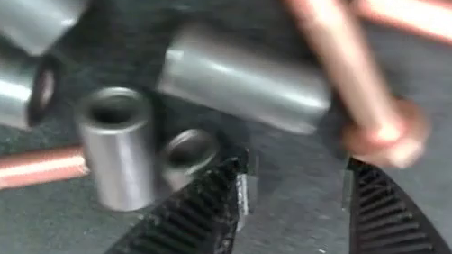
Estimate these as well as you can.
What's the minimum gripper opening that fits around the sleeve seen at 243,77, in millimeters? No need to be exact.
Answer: 17
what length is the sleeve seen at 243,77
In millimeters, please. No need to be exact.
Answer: 38
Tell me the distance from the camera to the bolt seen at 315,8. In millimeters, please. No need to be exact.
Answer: 83
